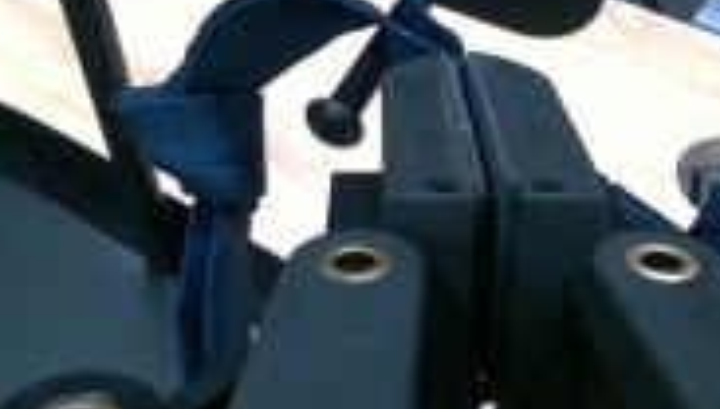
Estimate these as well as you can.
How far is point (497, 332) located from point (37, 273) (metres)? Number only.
0.259

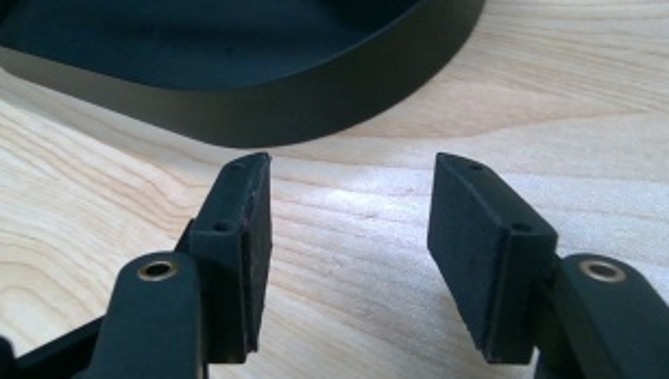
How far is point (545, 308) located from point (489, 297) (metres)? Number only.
0.009

